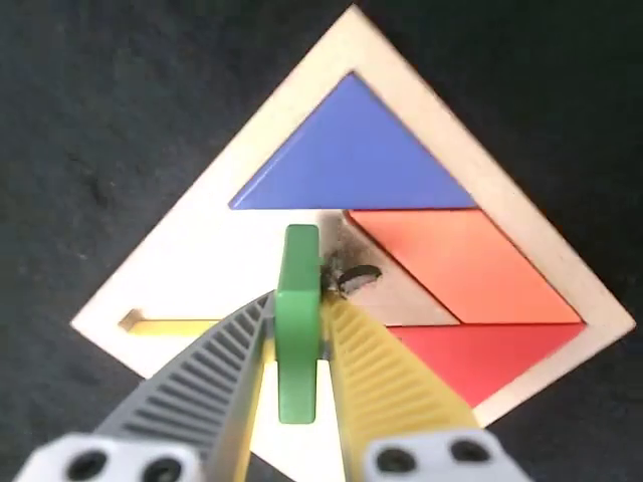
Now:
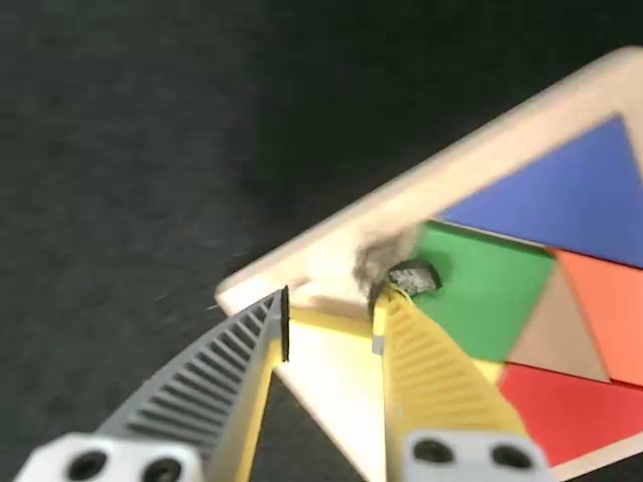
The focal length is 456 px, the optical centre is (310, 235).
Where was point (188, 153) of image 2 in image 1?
[23, 184]
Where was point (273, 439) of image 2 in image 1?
hidden
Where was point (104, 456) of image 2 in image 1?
on the gripper
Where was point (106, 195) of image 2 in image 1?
out of view
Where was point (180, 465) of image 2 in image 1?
on the gripper
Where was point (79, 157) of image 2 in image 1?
out of view
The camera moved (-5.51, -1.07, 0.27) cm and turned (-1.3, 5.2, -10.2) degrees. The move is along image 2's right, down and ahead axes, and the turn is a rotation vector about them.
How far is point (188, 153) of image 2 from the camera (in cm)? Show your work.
In image 1: (23, 184)
Lens distortion: small
Without the rotation = (23, 184) rotated by (1.3, -5.2, 10.2) degrees = (-24, 113)
Shift in x = -24 - 188 = -212 px
Pixels from centre = -24 - 310 = -334 px
Depth = (focal length · move right - pixels from centre · move ahead) / shift = (456 · (-5.51) - (-334) · 0.27) / (-212) = (-2512.56 - (-90.18)) / (-212) = -2422.38 / (-212) = 11.4 cm
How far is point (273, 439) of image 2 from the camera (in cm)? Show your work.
In image 1: hidden, so can't triangulate
Depth ≈ 15.8 cm
